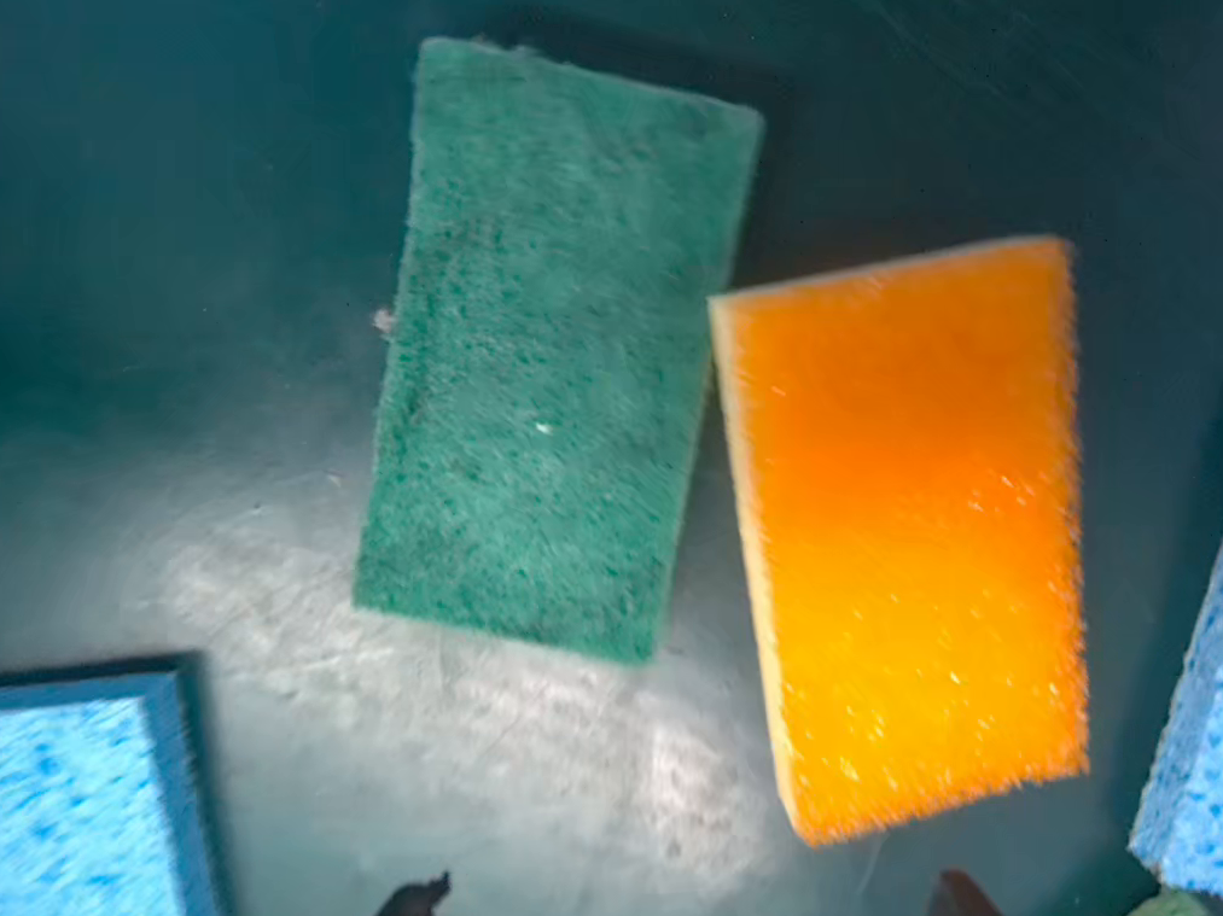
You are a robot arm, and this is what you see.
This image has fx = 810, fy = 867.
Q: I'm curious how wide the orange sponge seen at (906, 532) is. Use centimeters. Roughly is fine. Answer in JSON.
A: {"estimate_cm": 7}
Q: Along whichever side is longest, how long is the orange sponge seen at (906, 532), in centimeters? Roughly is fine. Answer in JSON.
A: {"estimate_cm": 12}
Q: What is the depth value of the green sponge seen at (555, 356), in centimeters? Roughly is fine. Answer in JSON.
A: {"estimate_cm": 17}
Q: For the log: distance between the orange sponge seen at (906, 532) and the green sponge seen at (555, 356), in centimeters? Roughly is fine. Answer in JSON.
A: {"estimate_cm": 8}
